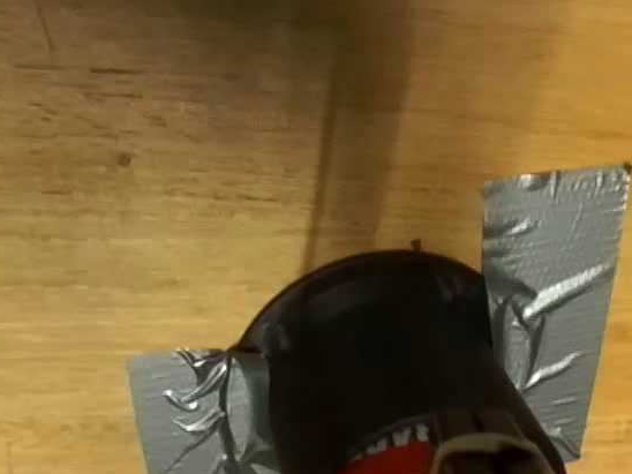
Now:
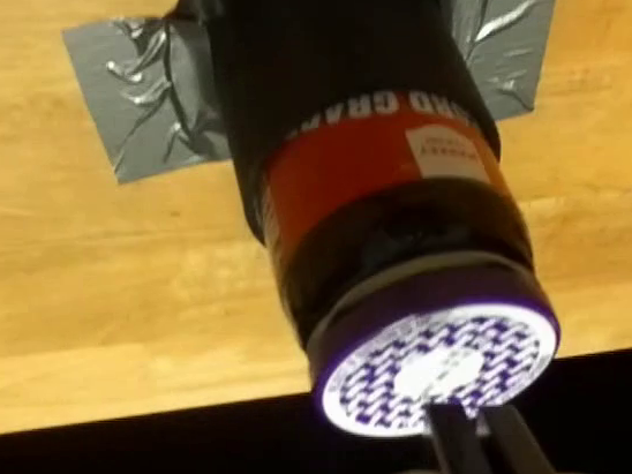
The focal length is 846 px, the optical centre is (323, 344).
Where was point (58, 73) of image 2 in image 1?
[115, 397]
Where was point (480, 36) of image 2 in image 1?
[529, 383]
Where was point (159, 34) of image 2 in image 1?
[221, 365]
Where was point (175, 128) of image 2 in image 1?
[222, 458]
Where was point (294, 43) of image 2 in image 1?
[359, 375]
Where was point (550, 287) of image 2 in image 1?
out of view
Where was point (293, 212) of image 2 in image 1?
out of view
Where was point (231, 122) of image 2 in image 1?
[284, 452]
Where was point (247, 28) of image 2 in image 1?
[311, 361]
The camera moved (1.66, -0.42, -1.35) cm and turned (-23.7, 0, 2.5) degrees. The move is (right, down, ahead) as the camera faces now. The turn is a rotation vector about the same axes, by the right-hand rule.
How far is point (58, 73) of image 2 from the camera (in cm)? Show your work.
Match in image 1: (115, 397)
Lens distortion: small
With the camera's turn undone = (115, 397) rotated by (23.7, 0, -2.5) degrees = (97, 44)
Parallax in x = 97 - 58 = 39 px
Pixels from centre = 97 - 323 = -226 px
Depth = (focal length × move right - pixels from centre × move ahead) / parallax = (846 × 1.66 - (-226) × (-1.35)) / 39 = (1404.36 - 305.1) / 39 = 1099.26 / 39 = 28.2 cm
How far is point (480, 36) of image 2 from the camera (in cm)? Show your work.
Match in image 1: (529, 383)
Lens distortion: small
With the camera's turn undone = (529, 383) rotated by (23.7, 0, -2.5) degrees = (538, 8)
Parallax in x = 538 - 480 = 58 px
Pixels from centre = 538 - 323 = 215 px
Depth = (focal length × move right - pixels from centre × move ahead) / parallax = (846 × 1.66 - 215 × (-1.35)) / 58 = (1404.36 - (-290.25)) / 58 = 1694.61 / 58 = 29.2 cm
